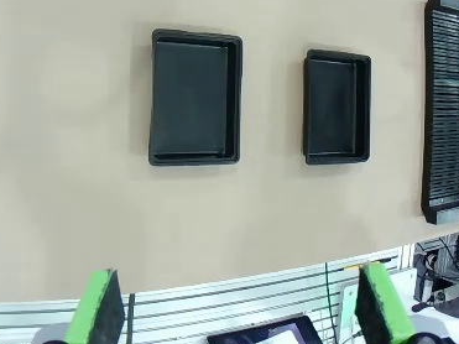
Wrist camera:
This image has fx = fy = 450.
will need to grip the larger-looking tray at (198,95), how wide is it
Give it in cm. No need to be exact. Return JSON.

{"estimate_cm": 13}

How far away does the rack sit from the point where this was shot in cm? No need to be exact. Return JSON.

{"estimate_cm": 89}

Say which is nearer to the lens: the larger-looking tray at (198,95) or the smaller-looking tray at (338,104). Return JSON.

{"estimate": "larger-looking tray"}

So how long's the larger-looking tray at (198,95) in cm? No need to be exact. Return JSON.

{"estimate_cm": 19}

